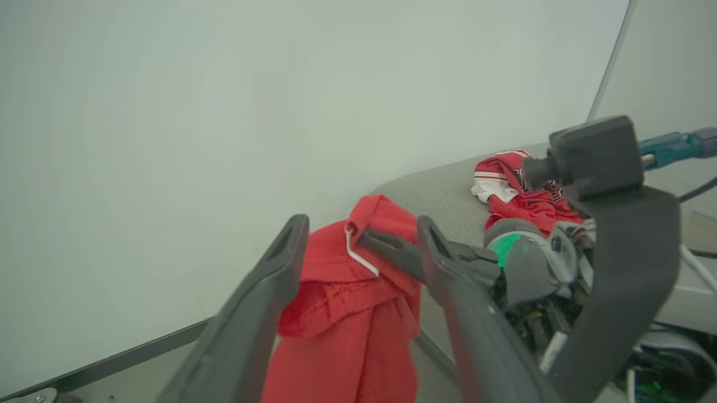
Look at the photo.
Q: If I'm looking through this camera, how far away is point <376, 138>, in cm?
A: 70.3 centimeters
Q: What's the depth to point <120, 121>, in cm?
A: 40.6 centimeters
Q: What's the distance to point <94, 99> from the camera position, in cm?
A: 37.8 centimeters
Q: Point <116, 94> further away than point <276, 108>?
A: Nope
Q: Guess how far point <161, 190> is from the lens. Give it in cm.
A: 47.9 centimeters
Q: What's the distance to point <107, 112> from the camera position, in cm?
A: 39.3 centimeters
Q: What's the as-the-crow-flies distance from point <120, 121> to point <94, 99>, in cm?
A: 4.1 centimeters
